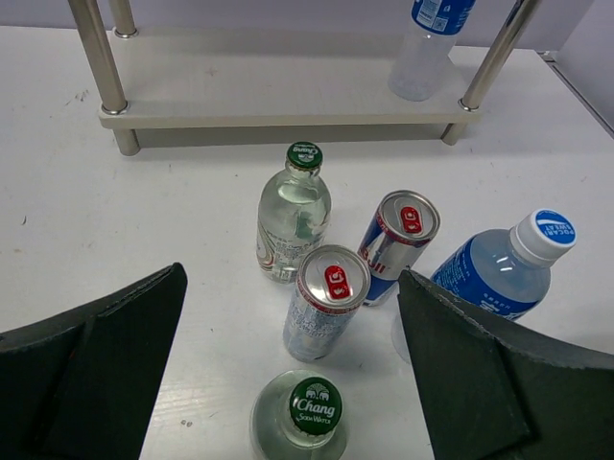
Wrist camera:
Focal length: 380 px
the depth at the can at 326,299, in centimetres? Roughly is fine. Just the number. 26
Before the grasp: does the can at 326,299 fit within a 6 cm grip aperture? yes
